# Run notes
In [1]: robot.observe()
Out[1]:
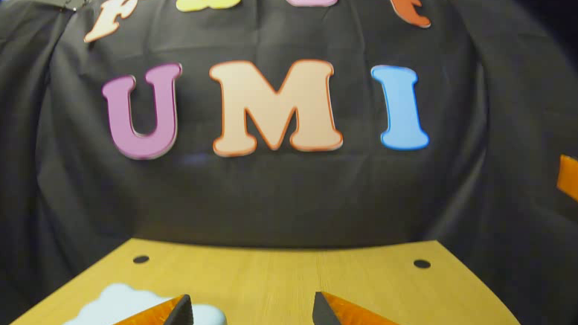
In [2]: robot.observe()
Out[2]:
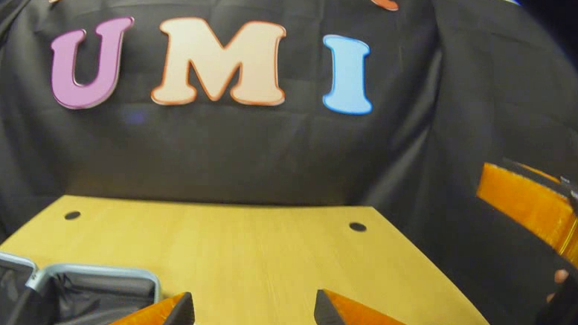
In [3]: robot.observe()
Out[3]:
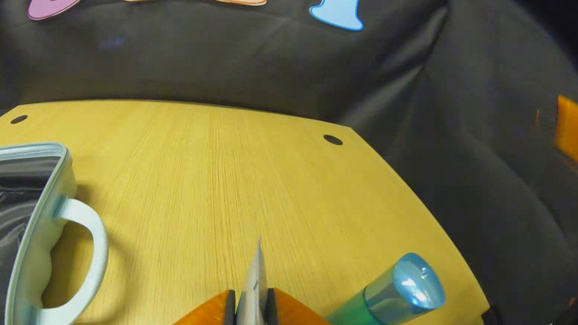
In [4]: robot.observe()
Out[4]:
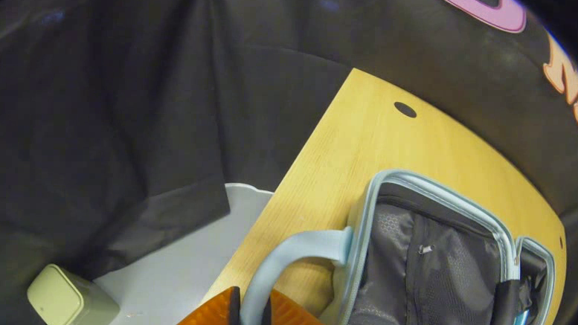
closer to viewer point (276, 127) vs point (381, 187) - point (381, 187)
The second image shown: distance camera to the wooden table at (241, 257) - 44 centimeters
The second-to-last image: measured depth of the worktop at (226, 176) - 35 centimeters
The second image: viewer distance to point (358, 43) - 63 centimeters
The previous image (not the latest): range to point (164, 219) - 24 centimeters
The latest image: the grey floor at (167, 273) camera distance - 71 centimeters
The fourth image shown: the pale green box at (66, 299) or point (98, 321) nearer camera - the pale green box at (66, 299)
